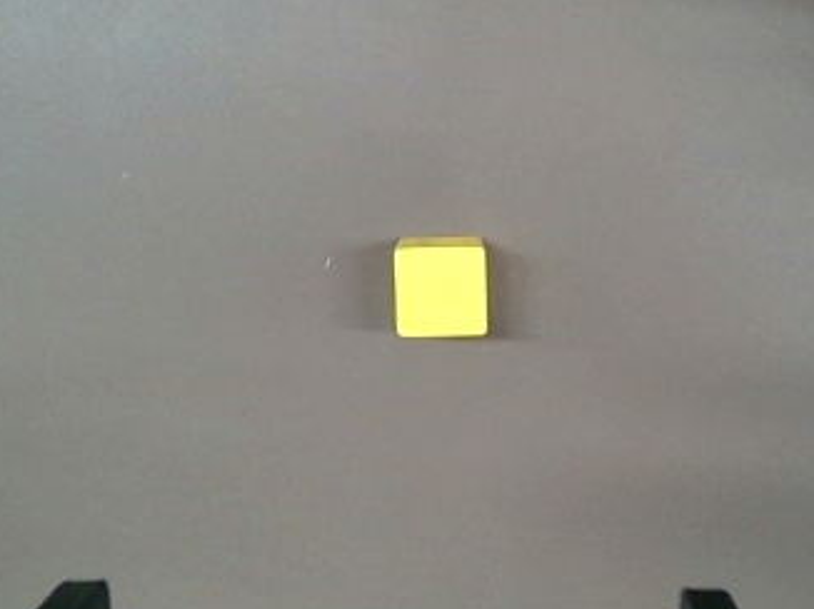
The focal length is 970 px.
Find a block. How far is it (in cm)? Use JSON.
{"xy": [438, 288], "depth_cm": 52.9}
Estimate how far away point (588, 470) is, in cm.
59.3
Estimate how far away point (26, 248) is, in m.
0.578
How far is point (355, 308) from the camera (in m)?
0.580
